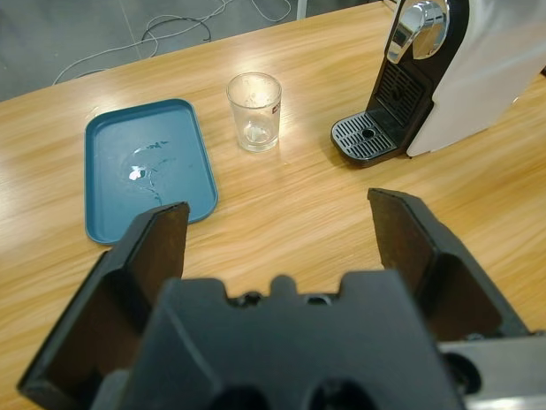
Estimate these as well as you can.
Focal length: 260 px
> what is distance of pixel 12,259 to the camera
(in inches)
12.8 in
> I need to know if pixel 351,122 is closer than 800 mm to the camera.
yes
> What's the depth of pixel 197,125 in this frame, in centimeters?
42.5 cm
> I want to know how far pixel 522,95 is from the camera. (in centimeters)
47.6 cm
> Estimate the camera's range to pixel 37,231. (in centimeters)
34.6 cm
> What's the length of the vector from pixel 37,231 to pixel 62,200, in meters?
0.051 m
